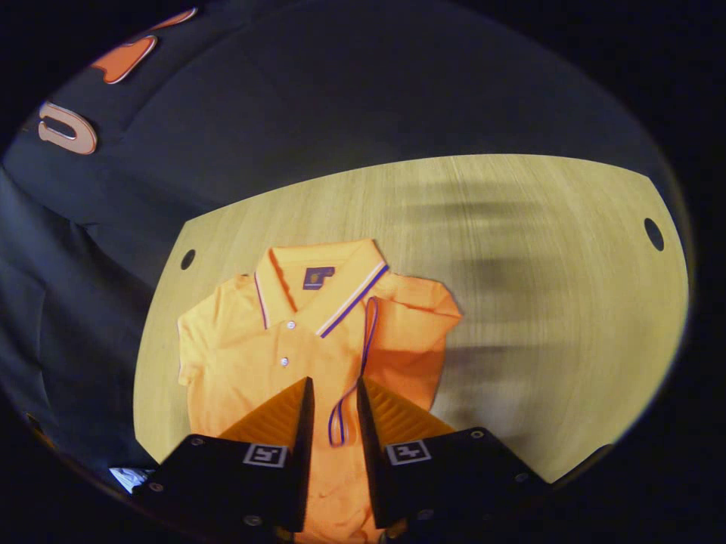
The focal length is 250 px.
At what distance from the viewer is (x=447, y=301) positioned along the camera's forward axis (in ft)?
0.704

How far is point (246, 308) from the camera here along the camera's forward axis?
0.289m

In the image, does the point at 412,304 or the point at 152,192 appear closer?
the point at 412,304

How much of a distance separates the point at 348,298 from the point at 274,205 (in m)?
0.241

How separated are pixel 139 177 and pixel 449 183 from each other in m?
0.588

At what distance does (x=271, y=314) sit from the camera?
270 millimetres

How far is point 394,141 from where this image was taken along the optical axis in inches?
11.07

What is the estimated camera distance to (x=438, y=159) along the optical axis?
0.983 feet

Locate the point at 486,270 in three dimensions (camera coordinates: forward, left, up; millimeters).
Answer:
(215, -121, 2)

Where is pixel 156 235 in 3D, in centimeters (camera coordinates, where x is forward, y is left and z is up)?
(45.9, 53.6, 11.7)

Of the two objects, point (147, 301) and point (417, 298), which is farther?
point (147, 301)

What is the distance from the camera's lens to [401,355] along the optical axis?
0.202m

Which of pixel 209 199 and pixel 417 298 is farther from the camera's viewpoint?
pixel 209 199

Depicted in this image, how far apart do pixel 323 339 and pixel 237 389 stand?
0.141 meters

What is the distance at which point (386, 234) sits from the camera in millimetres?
274

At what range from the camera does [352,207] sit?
0.310 m

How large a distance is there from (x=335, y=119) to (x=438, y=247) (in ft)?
0.707

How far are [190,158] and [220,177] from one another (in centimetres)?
7.3

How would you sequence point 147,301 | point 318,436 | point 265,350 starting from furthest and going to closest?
point 147,301 > point 265,350 > point 318,436

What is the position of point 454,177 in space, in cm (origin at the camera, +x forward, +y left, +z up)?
(27.6, -12.1, 13.6)

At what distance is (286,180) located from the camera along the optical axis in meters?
0.370

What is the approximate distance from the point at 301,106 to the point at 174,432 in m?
0.602

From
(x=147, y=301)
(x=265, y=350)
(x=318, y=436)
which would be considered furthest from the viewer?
(x=147, y=301)
